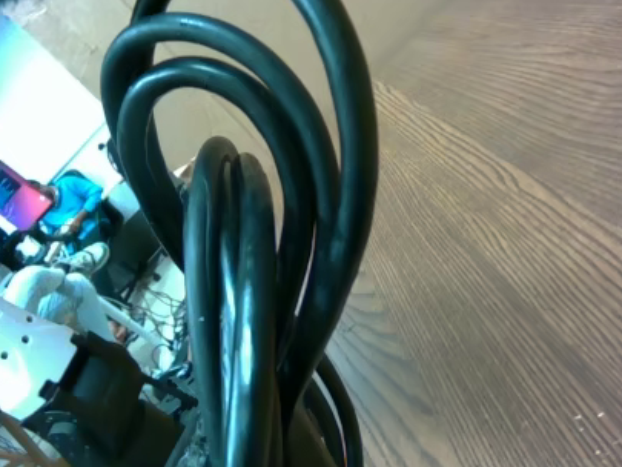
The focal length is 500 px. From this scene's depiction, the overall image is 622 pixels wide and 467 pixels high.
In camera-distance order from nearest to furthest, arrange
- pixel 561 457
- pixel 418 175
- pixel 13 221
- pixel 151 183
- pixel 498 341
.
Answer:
pixel 151 183, pixel 561 457, pixel 498 341, pixel 418 175, pixel 13 221

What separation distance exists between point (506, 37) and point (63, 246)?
246.1cm

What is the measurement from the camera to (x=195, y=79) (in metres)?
0.093

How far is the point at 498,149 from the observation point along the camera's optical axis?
48.2 cm

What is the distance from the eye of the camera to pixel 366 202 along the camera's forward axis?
3.38 inches

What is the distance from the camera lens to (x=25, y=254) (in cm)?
227.0

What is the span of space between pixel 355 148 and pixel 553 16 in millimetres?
611

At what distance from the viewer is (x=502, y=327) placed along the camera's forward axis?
34.3 centimetres

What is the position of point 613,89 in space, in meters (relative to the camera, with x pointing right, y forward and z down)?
(0.248, 0.431, -0.118)

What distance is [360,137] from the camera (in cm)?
8.4

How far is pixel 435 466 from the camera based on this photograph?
0.307 m

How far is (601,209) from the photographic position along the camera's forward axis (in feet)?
1.168

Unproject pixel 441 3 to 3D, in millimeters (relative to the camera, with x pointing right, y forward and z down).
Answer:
(222, 879, -394)

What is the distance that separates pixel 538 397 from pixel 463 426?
0.048 meters

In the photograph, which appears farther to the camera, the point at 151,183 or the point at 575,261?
the point at 575,261

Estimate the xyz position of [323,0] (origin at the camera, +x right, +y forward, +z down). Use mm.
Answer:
(2, 81, -37)

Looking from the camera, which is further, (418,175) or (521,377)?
(418,175)

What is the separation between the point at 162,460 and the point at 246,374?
389 mm

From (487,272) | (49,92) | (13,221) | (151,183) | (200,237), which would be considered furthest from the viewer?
(49,92)

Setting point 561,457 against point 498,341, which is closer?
point 561,457

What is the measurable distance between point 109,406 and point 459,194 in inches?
13.92

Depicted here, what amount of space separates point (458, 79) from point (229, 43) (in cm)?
60.5

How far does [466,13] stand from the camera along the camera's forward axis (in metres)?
0.778
